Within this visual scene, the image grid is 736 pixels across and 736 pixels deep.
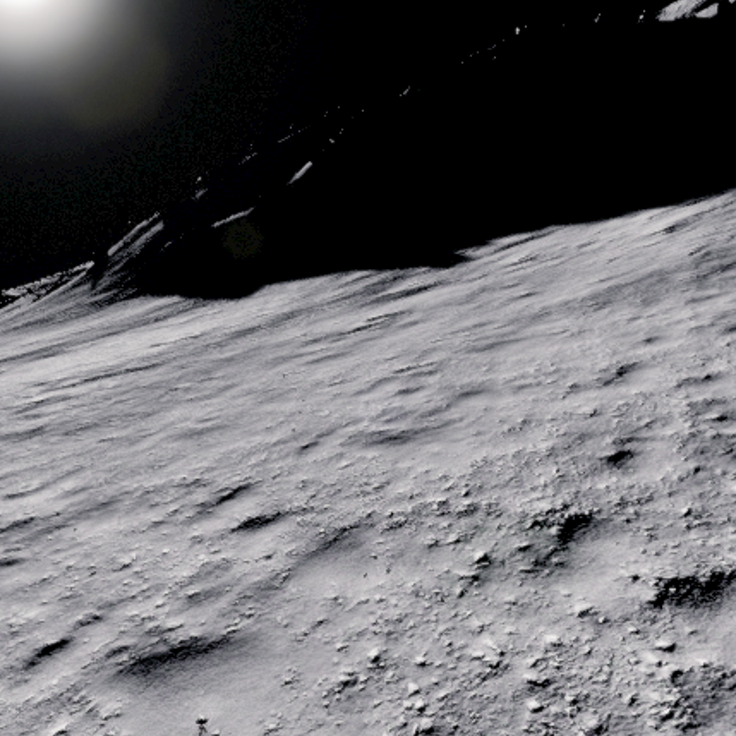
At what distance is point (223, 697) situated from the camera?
13.6 ft

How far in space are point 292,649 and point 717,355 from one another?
7123mm

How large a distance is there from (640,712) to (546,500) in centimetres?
231

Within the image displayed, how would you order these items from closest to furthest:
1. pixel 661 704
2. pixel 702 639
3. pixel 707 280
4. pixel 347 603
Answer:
pixel 661 704 → pixel 702 639 → pixel 347 603 → pixel 707 280

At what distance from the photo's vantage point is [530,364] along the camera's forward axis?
9.80m

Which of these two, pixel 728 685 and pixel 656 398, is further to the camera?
pixel 656 398

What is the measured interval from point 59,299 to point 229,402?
194ft

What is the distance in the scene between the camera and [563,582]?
4654 mm

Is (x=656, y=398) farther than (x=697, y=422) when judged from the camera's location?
Yes

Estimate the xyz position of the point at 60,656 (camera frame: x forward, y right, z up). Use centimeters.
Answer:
(486, -275, -255)

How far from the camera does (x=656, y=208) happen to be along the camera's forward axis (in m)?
20.3

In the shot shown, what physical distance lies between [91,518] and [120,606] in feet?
8.27

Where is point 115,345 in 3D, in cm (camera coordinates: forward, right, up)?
(2495, -1210, 107)

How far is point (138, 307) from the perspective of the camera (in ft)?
130

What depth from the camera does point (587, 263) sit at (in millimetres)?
16392

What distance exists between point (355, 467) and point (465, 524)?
204cm

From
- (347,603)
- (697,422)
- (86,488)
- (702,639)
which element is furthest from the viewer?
(86,488)

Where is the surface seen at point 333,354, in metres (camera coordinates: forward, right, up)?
(13.77, -0.93, 0.38)

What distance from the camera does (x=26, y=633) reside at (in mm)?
5264

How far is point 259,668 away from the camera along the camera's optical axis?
434 cm

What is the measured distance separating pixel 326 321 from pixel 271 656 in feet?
46.7

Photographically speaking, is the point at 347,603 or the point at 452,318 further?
the point at 452,318

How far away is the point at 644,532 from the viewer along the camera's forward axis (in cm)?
504
